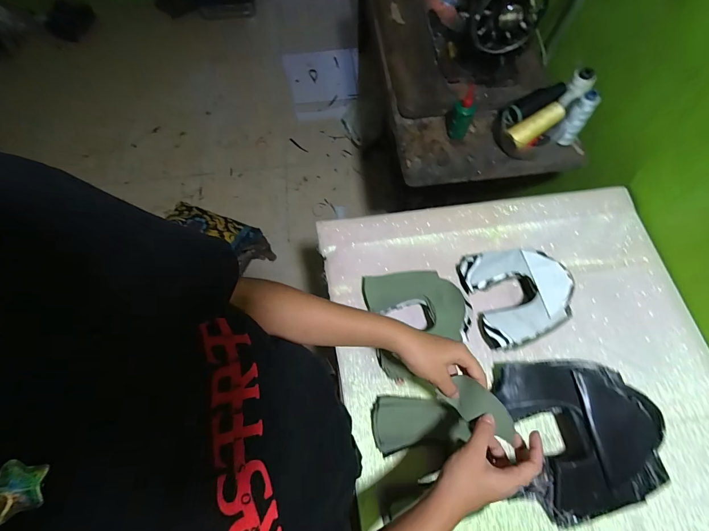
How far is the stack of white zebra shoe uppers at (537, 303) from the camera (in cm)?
58.0
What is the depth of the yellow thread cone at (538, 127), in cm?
70.2
